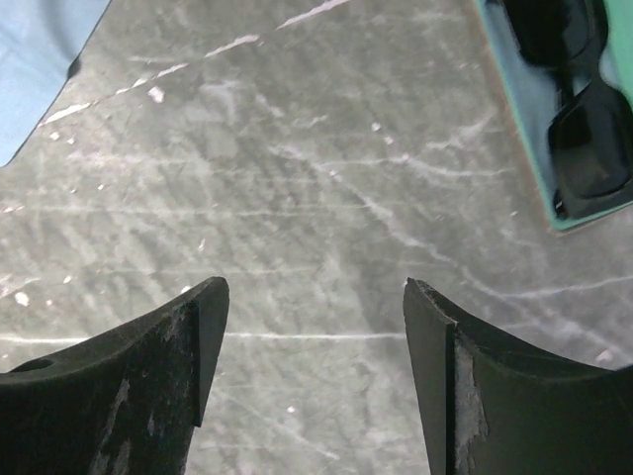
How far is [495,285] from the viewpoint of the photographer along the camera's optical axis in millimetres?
260

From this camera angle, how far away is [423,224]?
0.252 metres

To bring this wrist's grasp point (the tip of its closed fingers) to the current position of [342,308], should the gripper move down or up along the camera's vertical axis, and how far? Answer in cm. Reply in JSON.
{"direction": "down", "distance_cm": 2.5}

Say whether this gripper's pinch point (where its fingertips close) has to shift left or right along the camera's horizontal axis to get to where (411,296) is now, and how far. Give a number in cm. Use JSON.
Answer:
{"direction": "right", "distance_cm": 3.0}

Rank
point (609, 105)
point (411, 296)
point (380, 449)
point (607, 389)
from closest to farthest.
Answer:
point (607, 389)
point (411, 296)
point (609, 105)
point (380, 449)

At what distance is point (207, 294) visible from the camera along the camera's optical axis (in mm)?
127

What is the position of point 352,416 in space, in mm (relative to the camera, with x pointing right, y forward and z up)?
(23, 273, -114)

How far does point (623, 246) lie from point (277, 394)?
0.234 m

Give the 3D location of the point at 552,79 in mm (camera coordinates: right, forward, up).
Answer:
(123, 218, 82)

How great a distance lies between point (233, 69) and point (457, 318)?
0.625 feet

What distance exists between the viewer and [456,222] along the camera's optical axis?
9.95 inches

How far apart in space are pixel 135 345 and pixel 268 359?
0.611 ft

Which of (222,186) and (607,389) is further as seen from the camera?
(222,186)

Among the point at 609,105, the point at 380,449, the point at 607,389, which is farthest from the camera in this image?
the point at 380,449

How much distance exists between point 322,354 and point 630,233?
205mm

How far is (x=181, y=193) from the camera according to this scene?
0.807 ft

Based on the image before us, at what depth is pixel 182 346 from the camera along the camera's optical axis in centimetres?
10.7

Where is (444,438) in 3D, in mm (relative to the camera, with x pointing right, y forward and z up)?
(29, 96, -46)

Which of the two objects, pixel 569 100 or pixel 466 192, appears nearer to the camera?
pixel 569 100

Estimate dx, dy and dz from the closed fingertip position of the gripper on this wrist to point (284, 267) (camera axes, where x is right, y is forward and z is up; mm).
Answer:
(-19, 105, 0)

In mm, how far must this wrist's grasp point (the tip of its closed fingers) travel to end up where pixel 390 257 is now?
115

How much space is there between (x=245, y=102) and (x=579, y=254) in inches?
8.64

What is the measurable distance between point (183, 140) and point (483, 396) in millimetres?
214

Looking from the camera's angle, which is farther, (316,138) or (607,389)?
(316,138)

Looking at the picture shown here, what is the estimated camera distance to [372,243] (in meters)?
0.254

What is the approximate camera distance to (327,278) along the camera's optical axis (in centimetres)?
25.7

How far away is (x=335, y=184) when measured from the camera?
0.812 ft
